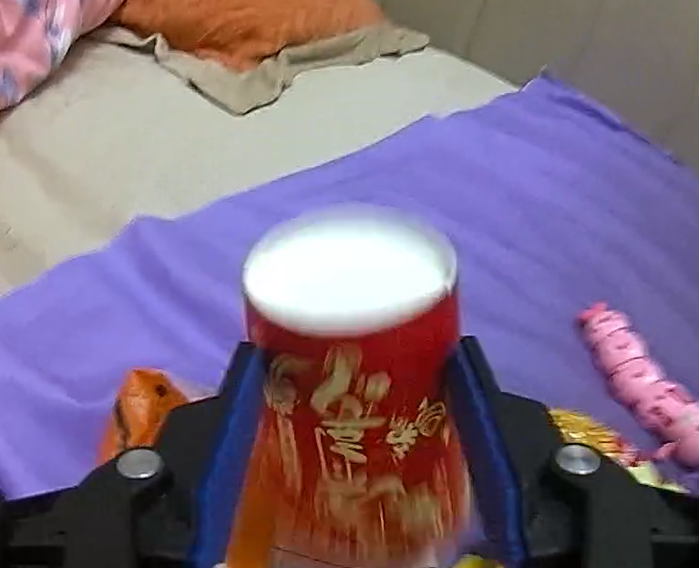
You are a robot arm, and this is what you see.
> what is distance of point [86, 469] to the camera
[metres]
The camera is separated from point [86, 469] by 0.212 m.
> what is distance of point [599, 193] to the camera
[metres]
The camera is separated from point [599, 193] by 0.560 m.
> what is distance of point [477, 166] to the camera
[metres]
The camera is separated from point [477, 166] by 0.544 m.
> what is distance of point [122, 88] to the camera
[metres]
The camera is separated from point [122, 88] by 0.521 m.
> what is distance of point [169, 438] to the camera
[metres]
The camera is separated from point [169, 438] by 0.088 m.
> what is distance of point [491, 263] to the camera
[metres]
The camera is separated from point [491, 263] by 0.416 m.
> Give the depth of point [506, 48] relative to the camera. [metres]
Point [506, 48] is at a depth of 0.836 m.
